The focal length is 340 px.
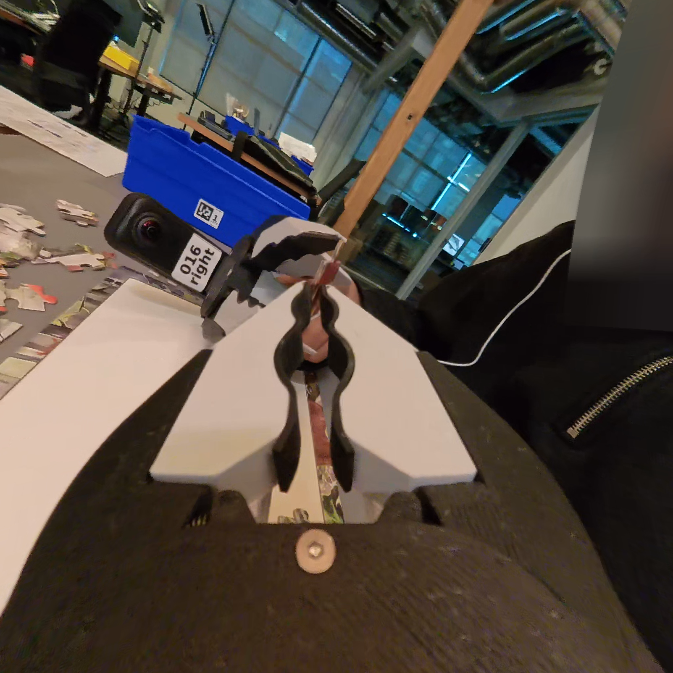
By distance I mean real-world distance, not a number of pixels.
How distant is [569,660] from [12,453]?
204 millimetres

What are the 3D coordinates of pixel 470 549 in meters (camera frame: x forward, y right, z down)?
(0.053, 0.020, 0.032)

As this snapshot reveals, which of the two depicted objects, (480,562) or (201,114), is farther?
(201,114)

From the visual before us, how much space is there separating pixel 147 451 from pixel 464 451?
64mm

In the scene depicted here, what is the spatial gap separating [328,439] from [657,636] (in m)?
0.202

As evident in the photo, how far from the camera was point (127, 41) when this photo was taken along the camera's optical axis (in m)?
3.932

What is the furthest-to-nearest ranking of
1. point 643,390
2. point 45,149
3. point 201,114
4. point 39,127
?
1. point 201,114
2. point 39,127
3. point 45,149
4. point 643,390

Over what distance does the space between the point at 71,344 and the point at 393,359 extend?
0.224m

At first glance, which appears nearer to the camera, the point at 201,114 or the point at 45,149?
the point at 45,149

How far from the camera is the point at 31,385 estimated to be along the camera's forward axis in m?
0.177

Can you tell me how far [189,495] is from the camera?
6.1 centimetres

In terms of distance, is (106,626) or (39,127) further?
(39,127)

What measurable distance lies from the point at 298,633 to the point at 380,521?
2.1 cm

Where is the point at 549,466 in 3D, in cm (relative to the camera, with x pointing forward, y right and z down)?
(24.5, 14.6, 8.9)

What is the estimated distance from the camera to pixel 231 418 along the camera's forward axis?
2.99 inches

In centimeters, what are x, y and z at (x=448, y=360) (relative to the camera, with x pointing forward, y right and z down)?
(36.6, 11.7, 2.5)

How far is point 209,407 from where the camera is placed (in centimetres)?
7.8

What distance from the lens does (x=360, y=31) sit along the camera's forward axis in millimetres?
4771

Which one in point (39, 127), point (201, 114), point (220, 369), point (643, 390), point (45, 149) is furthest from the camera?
point (201, 114)

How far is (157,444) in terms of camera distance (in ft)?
0.228

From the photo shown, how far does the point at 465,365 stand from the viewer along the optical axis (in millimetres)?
339

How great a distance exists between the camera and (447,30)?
2418 mm

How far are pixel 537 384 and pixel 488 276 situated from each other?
145 millimetres
